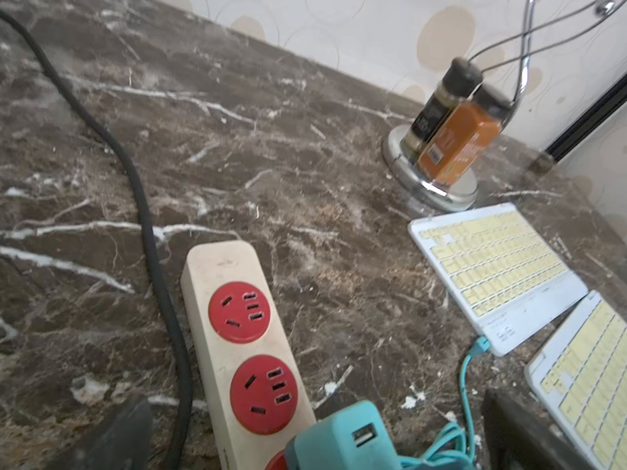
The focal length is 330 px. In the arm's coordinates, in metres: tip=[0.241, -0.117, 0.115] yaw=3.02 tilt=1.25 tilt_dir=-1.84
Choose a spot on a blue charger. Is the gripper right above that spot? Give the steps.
Blue charger: pixel (343, 462)
Going straight down, the gripper lands at: (240, 465)
Error right in the picture ≈ 0.026 m
Error up in the picture ≈ -0.005 m
Picture right, in the arm's axes = (cos(yaw), sin(yaw)) = (cos(3.02), sin(3.02)) = (-0.993, 0.121)
Picture up, in the arm's axes = (-sin(yaw), cos(yaw)) = (-0.121, -0.993)
Move = error right × picture right + error up × picture up = 0.026 × (-0.993, 0.121) + (-0.005) × (-0.121, -0.993) = (-0.025, 0.008) m
Target = tip + move = (0.241, -0.117) + (-0.025, 0.008) = (0.216, -0.109) m
Length of the move = √((-0.025)² + 0.008²) = 0.026 m
Lined up (within 0.02 m)? 0.026 ≥ 0.02, so no
